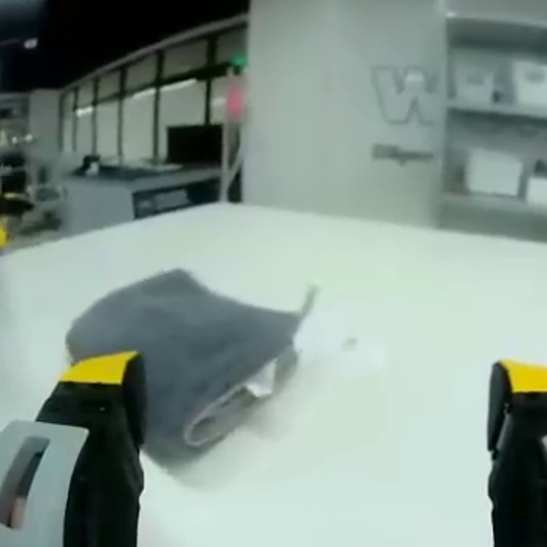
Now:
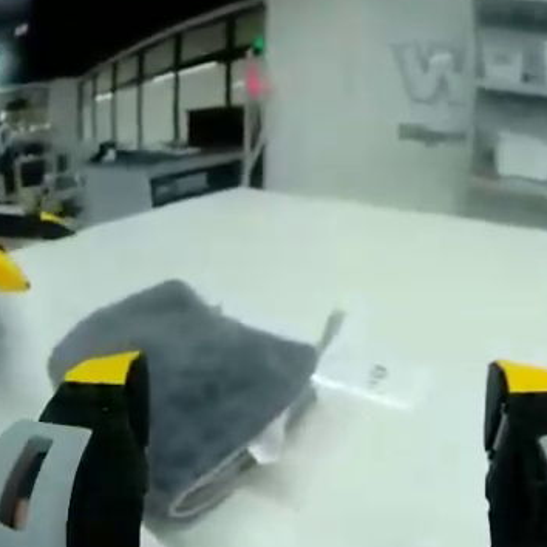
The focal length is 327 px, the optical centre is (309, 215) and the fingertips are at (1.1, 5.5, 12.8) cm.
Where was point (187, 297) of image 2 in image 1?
[186, 280]
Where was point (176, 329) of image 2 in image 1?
[175, 305]
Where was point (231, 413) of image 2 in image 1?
[224, 363]
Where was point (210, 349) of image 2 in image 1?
[209, 317]
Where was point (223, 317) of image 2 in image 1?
[215, 295]
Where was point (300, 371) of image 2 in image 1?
[284, 333]
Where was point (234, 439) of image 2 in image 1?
[229, 381]
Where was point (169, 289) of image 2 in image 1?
[169, 276]
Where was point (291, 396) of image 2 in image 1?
[276, 350]
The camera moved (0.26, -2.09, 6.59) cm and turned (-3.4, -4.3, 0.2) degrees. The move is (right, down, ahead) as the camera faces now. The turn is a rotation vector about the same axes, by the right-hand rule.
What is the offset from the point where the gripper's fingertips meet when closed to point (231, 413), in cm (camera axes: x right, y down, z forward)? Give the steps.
Same point in image 1: (224, 363)
Lens distortion: too large to triangulate
Depth by eye ≈ 15.4 cm
Right of the camera ≈ -4.3 cm
Down from the camera ≈ 11.0 cm
Offset = (right, down, depth) − fingertips = (-4.3, 11.0, 15.4) − (1.1, 5.5, 12.8) = (-5.4, 5.5, 2.6) cm
Is that point where the fingertips would close? no
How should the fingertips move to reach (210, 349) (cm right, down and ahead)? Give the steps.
Same point in image 1: (209, 317)
Lens distortion: too large to triangulate
Depth by eye ≈ 20.9 cm
Right of the camera ≈ -6.9 cm
Down from the camera ≈ 9.5 cm
Offset = (right, down, depth) − fingertips = (-6.9, 9.5, 20.9) − (1.1, 5.5, 12.8) = (-8.0, 4.0, 8.1) cm
Is that point where the fingertips would close? no
